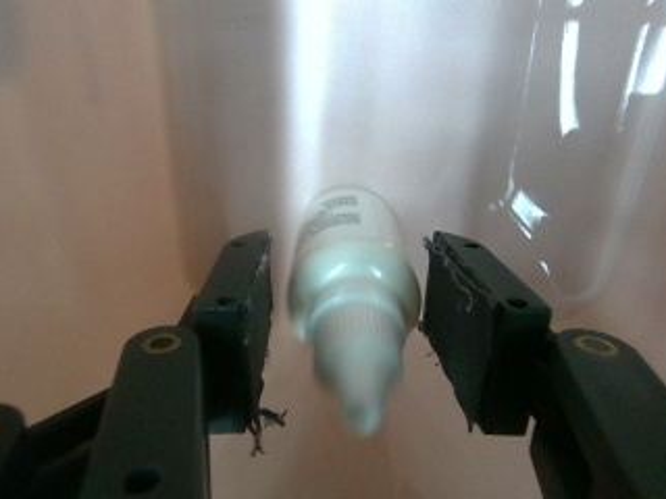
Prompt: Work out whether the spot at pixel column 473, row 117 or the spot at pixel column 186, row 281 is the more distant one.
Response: The spot at pixel column 186, row 281 is farther.

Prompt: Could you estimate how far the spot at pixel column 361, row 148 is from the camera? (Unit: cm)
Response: Maybe 13.3 centimetres.

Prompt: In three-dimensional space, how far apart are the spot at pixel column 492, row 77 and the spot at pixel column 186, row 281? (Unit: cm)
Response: About 11.3 centimetres.

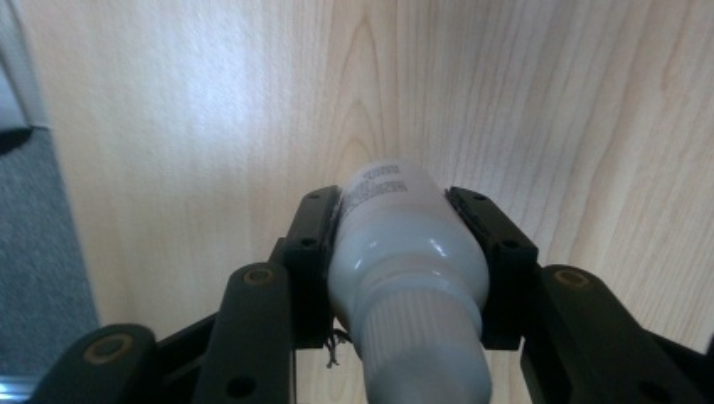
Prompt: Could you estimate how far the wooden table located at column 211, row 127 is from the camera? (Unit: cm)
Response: Maybe 15.2 centimetres.

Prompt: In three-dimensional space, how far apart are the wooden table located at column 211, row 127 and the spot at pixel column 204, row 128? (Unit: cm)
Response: About 0.3 centimetres.

